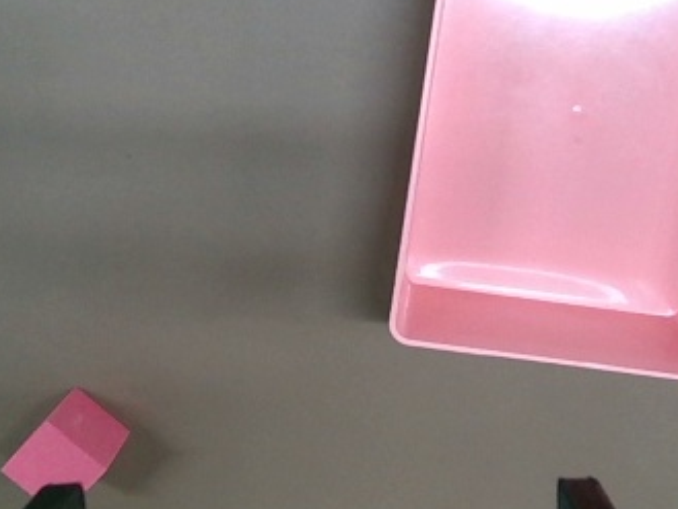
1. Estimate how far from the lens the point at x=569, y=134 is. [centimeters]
59.0 centimetres from the camera.
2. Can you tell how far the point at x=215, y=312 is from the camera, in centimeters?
About 65.6 centimetres from the camera.
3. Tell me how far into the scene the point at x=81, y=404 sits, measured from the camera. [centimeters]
Approximately 67.2 centimetres.
